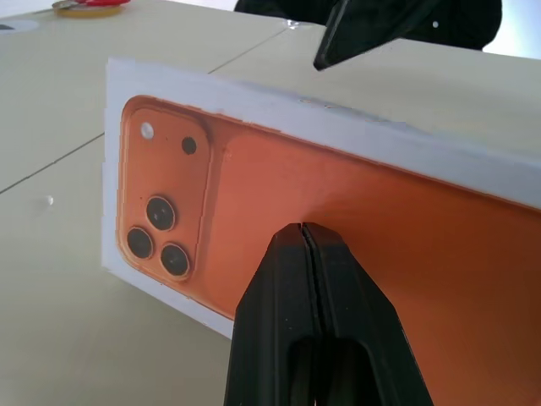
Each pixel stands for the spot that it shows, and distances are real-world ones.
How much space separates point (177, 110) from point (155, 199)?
3.5cm

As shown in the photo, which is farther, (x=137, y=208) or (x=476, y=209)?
(x=137, y=208)

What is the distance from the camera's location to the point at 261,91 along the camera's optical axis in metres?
0.104

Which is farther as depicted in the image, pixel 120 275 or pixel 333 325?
pixel 120 275

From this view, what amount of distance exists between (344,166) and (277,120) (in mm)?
25

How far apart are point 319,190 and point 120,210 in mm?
87

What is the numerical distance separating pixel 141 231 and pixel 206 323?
0.153 ft

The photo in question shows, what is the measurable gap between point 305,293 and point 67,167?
233 millimetres

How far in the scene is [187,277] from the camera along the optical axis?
13.2 cm

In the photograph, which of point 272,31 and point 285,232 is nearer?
point 285,232

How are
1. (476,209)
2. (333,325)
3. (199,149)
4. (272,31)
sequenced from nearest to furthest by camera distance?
(333,325)
(476,209)
(199,149)
(272,31)

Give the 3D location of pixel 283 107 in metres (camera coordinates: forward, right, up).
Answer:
(0.100, 0.004, 0.029)

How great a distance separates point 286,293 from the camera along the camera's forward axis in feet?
0.208

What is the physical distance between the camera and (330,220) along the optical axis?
4.04 inches

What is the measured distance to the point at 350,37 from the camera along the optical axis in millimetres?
142

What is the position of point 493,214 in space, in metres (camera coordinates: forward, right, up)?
(0.083, 0.056, -0.003)

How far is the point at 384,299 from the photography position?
0.066 m

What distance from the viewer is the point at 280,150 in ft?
0.339

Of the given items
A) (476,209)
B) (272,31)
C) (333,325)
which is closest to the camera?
(333,325)

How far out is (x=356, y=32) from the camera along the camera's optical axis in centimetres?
14.1

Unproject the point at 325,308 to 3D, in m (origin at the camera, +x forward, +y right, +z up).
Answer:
(0.061, 0.010, -0.019)

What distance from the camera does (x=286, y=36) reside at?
0.534 metres

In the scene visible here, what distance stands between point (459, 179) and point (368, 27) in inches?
3.51
